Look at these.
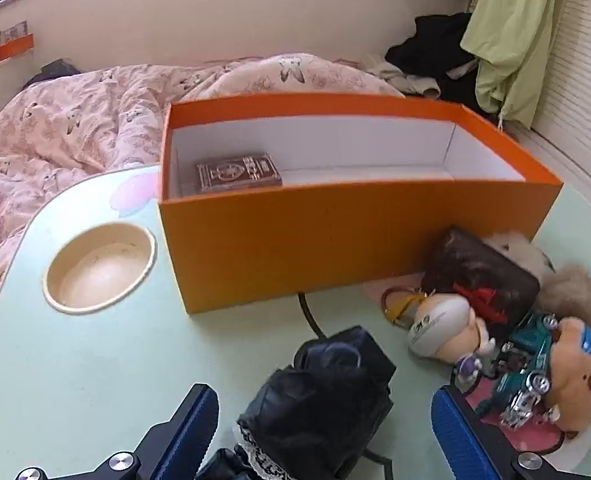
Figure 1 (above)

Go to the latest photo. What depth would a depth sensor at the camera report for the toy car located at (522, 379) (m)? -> 0.133 metres
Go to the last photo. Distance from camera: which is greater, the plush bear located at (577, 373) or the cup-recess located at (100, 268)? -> the cup-recess
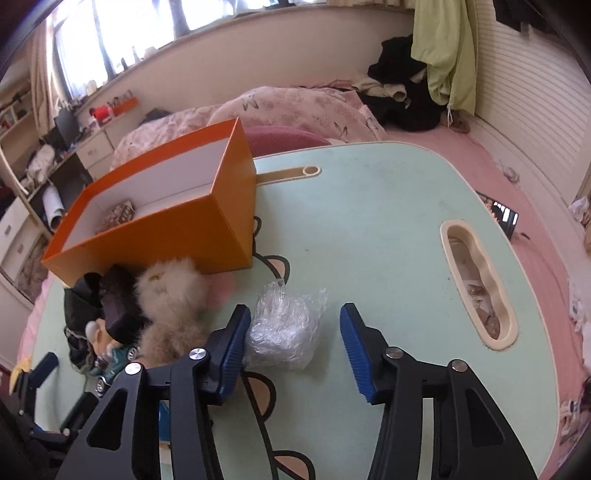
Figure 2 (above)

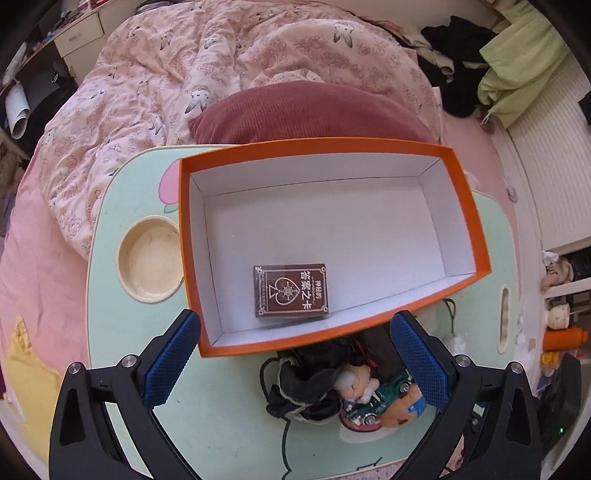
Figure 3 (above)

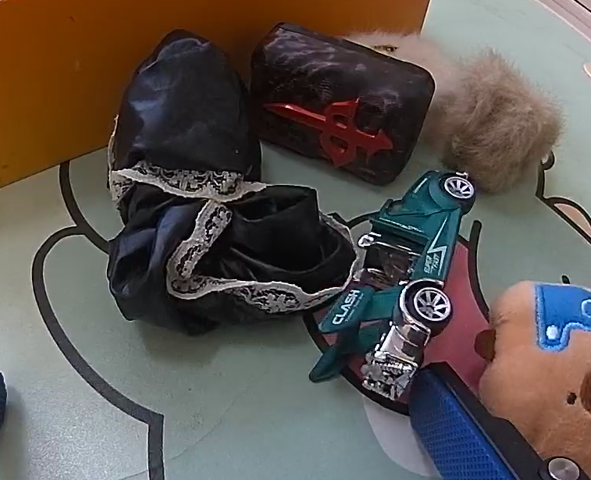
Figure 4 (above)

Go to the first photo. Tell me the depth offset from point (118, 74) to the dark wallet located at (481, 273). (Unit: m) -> -0.623 metres
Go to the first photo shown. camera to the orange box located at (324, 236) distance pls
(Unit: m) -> 0.158 metres
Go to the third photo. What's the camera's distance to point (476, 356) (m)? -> 0.225 metres
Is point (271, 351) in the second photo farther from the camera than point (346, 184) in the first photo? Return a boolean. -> false
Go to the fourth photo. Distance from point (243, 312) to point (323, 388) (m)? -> 0.031 metres
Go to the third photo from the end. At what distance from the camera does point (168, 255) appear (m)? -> 0.142 metres
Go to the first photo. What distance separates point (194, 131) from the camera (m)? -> 0.230 metres
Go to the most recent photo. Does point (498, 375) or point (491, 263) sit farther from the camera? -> point (491, 263)
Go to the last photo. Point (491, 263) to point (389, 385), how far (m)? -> 0.069 metres
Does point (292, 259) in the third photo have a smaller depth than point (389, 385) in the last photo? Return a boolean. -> false
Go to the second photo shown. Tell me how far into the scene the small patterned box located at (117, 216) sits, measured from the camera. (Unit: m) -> 0.222 metres
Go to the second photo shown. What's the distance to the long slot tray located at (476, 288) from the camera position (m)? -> 0.139 metres
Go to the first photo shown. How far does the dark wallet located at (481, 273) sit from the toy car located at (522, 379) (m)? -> 0.058 metres
